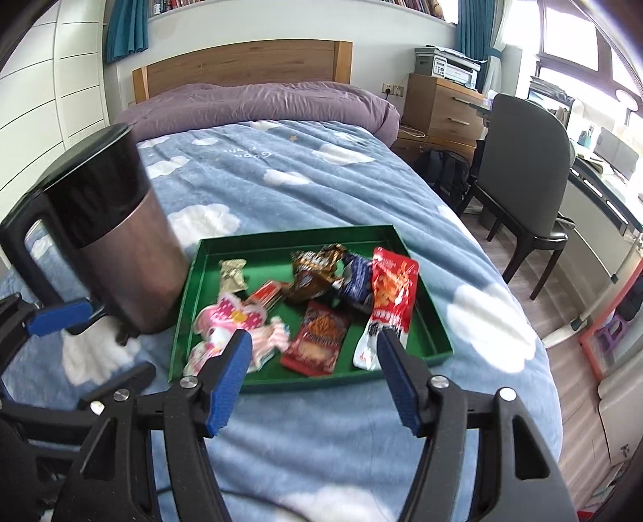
> Compare the depth of the fleecy cloud-print blanket at pixel column 281, row 176 and the brushed-steel kettle at pixel column 120, row 257. Which is farther?
fleecy cloud-print blanket
> What depth would a depth sensor at the camera report for the spot at pixel column 390, row 105 (inches)? No need to be exact. Digits only.
40
> Distance from camera to the long red packet at pixel column 388, row 297: does it exceed 20 inches? True or false?
false
> How much distance lies between the brushed-steel kettle at pixel column 120, row 257 and the fleecy cloud-print blanket at pixel column 281, row 176, point to point (inches)? No need to be exact. Digits only.
16
> Does the spot at pixel column 297, row 474 lie farther from the camera than the shallow green rectangular tray at pixel column 422, row 317? True or false?
false
